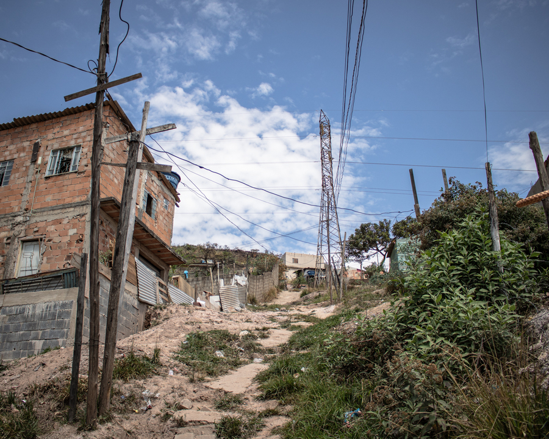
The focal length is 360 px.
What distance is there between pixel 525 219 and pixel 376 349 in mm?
8016

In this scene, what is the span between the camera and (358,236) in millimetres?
32562

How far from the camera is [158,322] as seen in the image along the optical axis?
1197 cm

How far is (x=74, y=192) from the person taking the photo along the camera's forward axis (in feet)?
36.7

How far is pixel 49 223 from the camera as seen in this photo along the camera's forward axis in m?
11.0

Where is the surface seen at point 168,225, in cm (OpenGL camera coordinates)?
(-505, -27, -1695)

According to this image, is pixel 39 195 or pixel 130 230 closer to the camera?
pixel 130 230

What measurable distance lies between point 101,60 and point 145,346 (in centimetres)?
614

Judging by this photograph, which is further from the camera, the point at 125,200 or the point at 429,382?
the point at 125,200

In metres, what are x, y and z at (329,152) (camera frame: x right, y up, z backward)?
(3.74, 4.62, -24.50)

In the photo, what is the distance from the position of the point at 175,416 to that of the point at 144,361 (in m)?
2.12

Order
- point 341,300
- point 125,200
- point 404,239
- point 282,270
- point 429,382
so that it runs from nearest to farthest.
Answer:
point 429,382, point 125,200, point 341,300, point 404,239, point 282,270

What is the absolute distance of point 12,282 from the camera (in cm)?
945

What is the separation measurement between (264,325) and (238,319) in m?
1.02

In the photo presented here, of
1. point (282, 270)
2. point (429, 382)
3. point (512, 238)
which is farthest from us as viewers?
point (282, 270)

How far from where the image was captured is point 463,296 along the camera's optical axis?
4.97m

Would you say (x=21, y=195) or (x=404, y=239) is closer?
(x=21, y=195)

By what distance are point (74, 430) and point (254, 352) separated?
499cm

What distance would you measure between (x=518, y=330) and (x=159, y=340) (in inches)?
316

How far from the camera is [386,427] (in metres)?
3.64

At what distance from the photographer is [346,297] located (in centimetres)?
1773

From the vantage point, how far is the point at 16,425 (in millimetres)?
4695

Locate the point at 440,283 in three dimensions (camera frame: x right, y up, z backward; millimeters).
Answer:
(2620, -1014, -5633)
